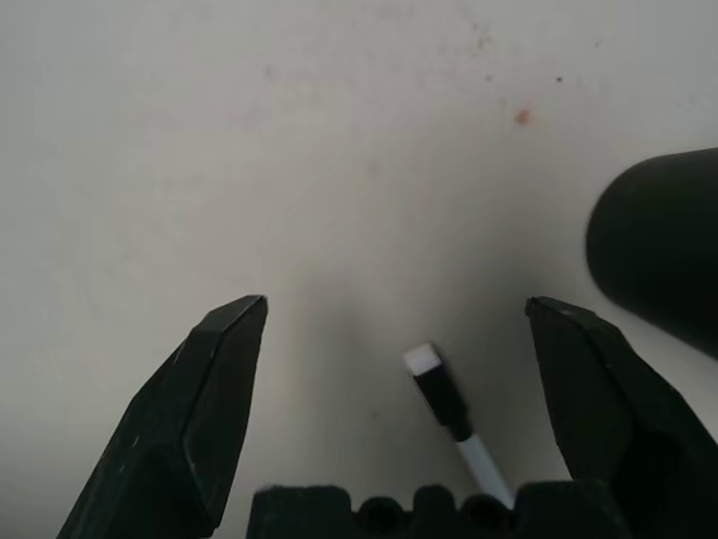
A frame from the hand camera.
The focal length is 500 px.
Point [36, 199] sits 0.169 metres from the camera.
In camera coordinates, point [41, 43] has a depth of 0.161 metres.
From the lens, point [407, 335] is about 0.189 metres away.
